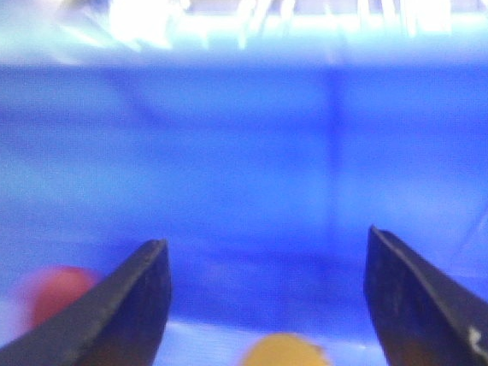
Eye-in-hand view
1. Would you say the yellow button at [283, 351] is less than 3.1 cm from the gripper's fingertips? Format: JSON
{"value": false}
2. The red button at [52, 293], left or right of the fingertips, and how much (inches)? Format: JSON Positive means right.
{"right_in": -3.8}
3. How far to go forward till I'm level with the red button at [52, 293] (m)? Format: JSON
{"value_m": 0.060}
